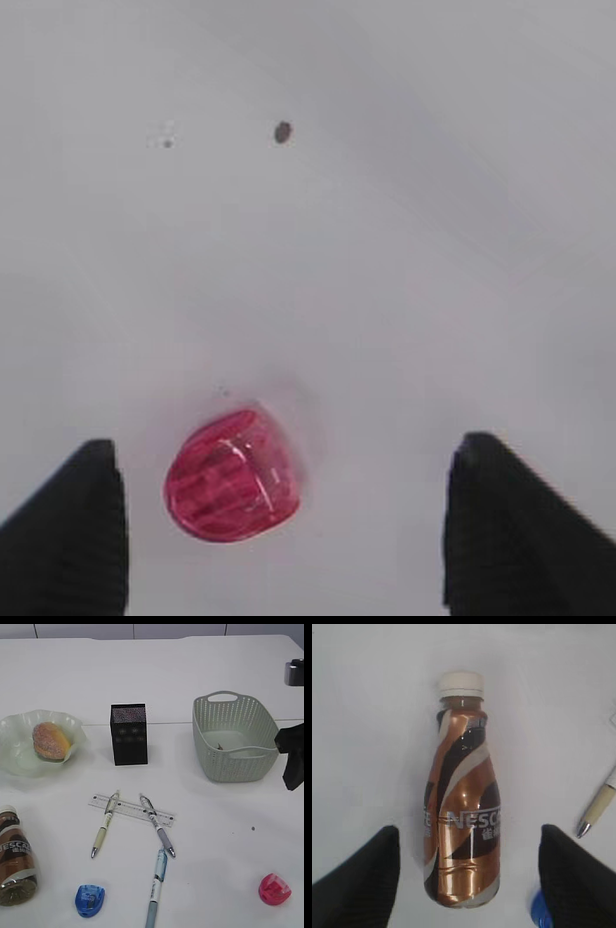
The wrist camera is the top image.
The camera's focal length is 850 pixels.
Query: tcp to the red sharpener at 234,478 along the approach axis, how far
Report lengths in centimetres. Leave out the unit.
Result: 12.6
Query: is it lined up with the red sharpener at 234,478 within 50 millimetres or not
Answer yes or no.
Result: No.
